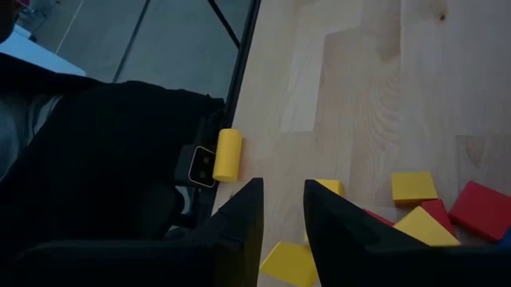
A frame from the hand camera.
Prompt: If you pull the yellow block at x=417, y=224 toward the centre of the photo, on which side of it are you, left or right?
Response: Left

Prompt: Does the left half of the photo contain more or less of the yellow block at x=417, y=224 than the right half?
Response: Less

